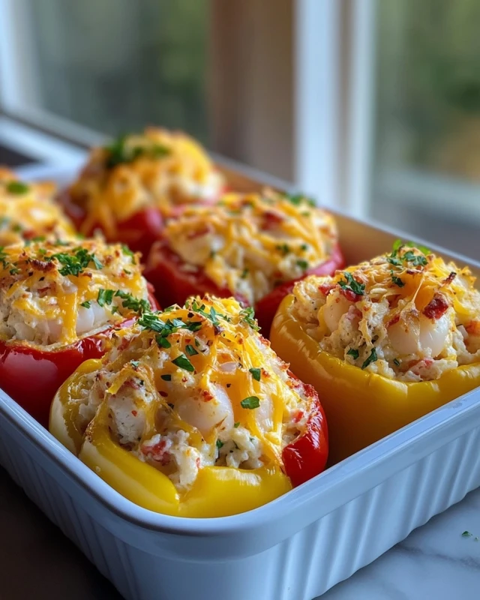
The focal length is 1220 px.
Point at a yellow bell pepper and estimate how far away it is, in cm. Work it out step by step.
Position in the image: (146, 477)
Edges: (52, 421), (268, 502)
Size in pixels = √((268 − 52)² + (502 − 421)²) = 231 px
Physical size ≈ 7.3 cm
Distance from the camera = focal length × physical size / size in pixels = 1220 × 7.3 / 231 = 38.6 cm
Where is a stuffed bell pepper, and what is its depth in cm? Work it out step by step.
Position in the image: (193, 414)
Edges: (56, 396), (326, 432)
Size in pixels = √((326 − 56)² + (432 − 396)²) = 272 px
Physical size ≈ 8.9 cm
Distance from the camera = focal length × physical size / size in pixels = 1220 × 8.9 / 272 = 39.9 cm
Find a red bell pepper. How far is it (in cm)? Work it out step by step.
Position in the image: (200, 283)
Edges: (145, 276), (341, 267)
Size in pixels = √((341 − 145)² + (276 − 267)²) = 196 px
Physical size ≈ 8.8 cm
Distance from the camera = focal length × physical size / size in pixels = 1220 × 8.8 / 196 = 54.8 cm
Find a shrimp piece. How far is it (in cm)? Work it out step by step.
Position in the image: (419, 334)
Edges: (388, 337), (448, 331)
Size in pixels = √((448 − 388)² + (337 − 331)²) = 60 px
Physical size ≈ 2.1 cm
Distance from the camera = focal length × physical size / size in pixels = 1220 × 2.1 / 60 = 42.7 cm
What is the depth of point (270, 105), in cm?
74.6
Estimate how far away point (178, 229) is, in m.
0.559
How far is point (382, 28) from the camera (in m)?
0.736
